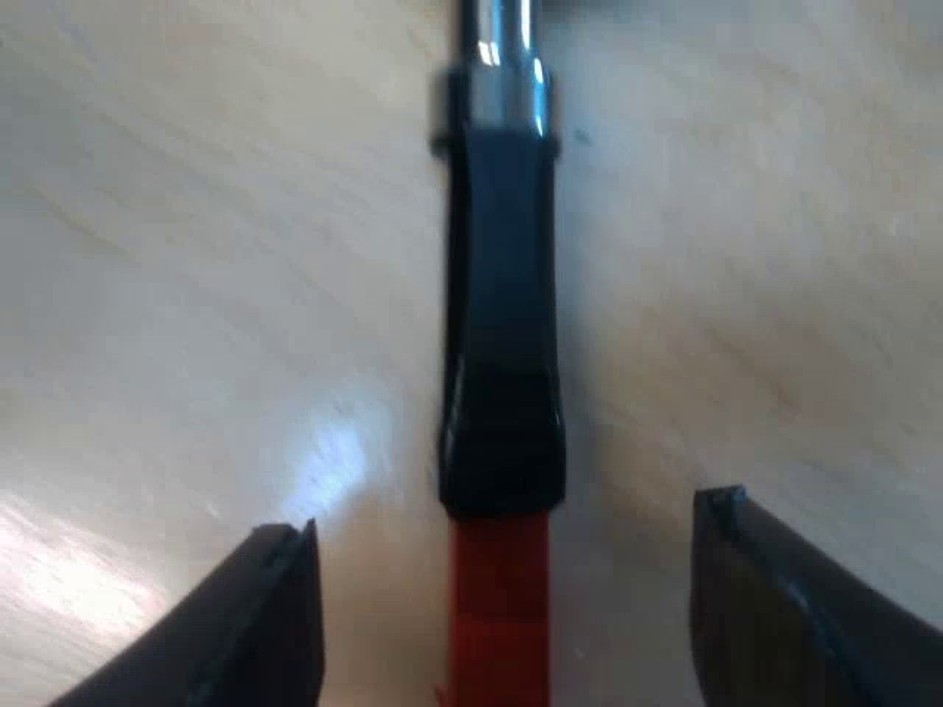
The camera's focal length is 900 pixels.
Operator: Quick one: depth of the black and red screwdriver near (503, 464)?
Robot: 16.5 centimeters.
